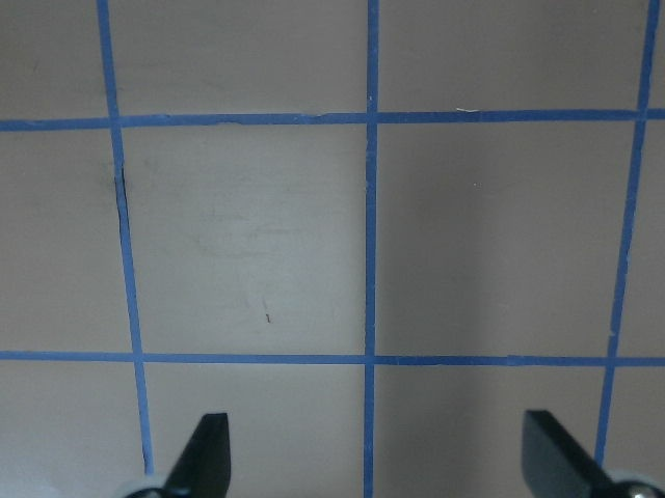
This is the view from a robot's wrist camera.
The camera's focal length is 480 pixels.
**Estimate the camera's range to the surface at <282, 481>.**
20.6 inches

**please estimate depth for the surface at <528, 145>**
17.3 inches

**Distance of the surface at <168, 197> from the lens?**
18.2 inches

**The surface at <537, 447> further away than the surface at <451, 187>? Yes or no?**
No

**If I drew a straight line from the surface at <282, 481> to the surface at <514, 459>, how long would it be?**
9.8 inches

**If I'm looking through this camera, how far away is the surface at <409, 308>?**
18.7 inches

